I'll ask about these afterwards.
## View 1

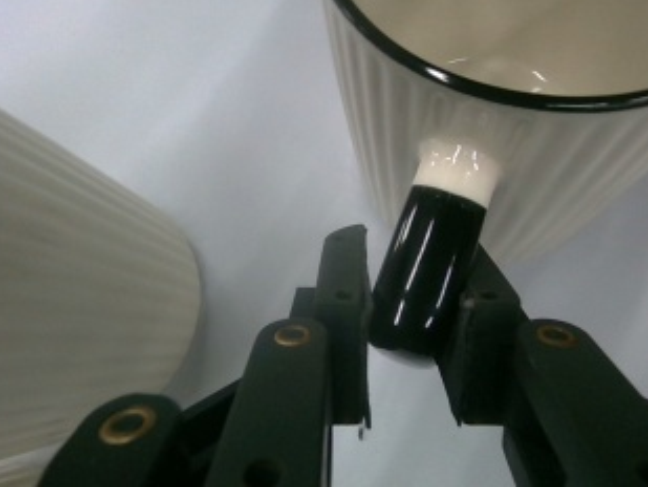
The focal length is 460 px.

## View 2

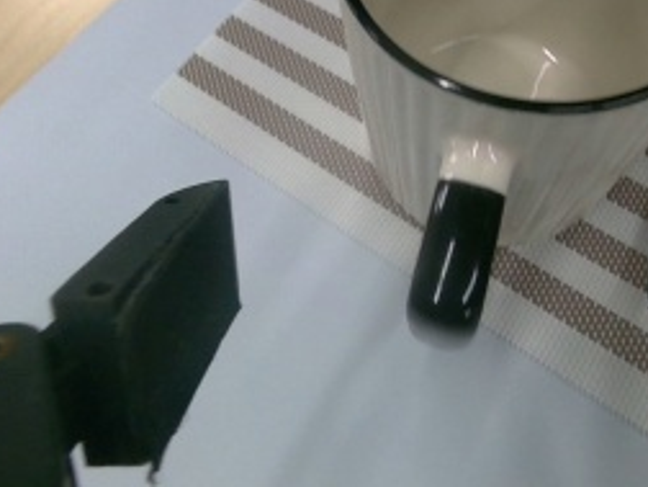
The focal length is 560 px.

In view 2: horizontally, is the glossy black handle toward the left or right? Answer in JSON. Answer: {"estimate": "right"}
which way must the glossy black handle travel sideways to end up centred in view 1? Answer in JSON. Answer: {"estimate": "left"}
